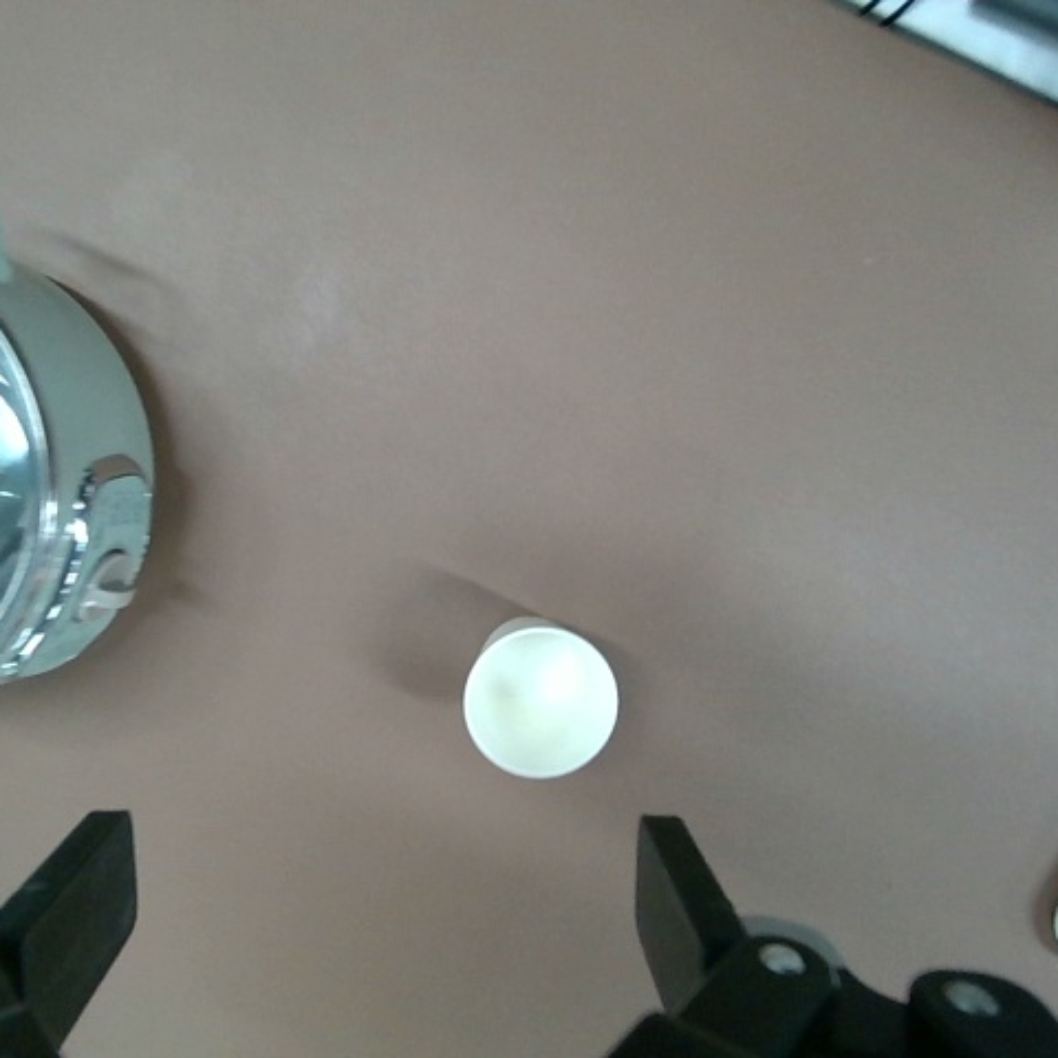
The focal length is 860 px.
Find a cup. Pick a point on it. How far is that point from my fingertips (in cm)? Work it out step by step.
Where the fingertips would meet: at (385, 861), depth: about 16.4 cm
Cup: at (543, 688), depth: about 43.9 cm
Forward = object depth - fingertip depth = 43.9 - 16.4 = 27.5 cm
Right of the fingertips: about 6.4 cm
Down from the fingertips: about 1.5 cm
Total distance = sqrt(forward^2 + right^2 + down^2) = sqrt(27.5^2 + 6.4^2 + 1.5^2) = 28.3 cm
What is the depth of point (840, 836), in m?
0.52
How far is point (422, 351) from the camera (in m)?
0.49
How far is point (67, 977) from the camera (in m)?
0.13
